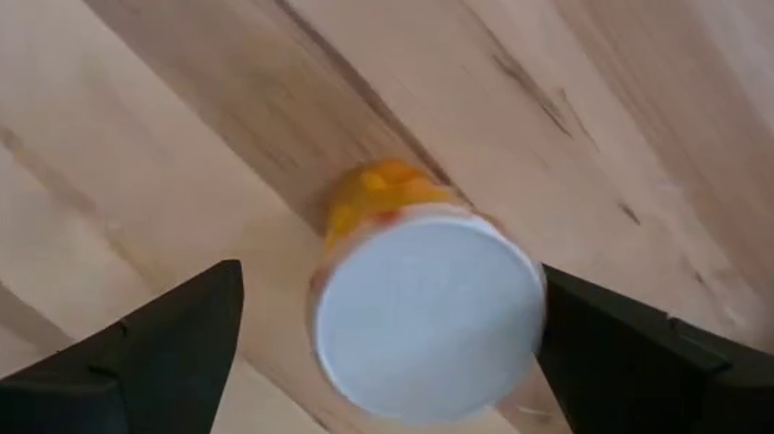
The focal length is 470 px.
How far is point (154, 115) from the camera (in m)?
0.140
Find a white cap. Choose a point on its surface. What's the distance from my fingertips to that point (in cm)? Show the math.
Where the fingertips would meet: pixel (389, 277), depth ~ 10.9 cm
White cap: pixel (429, 319), depth ~ 9.0 cm
Forward = object depth - fingertip depth = 9.0 - 10.9 = -1.9 cm
Right of the fingertips ~ 0.6 cm
Down from the fingertips ~ 0.5 cm
Straight-line distance = sqrt(forward**2 + right**2 + down**2) = sqrt((-1.9)**2 + 0.6**2 + 0.5**2) = 2.1 cm
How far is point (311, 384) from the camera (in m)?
0.171
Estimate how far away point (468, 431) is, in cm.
18.1
